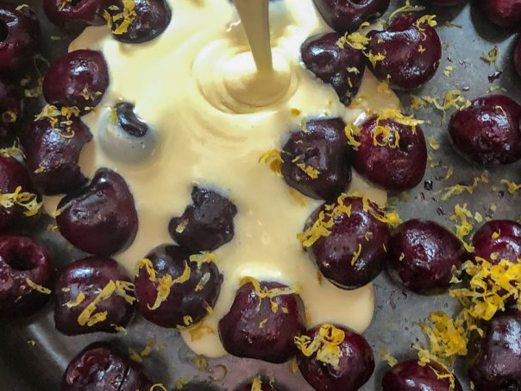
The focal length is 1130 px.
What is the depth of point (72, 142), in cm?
30.9
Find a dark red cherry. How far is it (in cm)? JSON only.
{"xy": [348, 241], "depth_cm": 29.6}
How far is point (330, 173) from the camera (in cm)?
30.5
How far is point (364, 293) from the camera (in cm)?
30.8
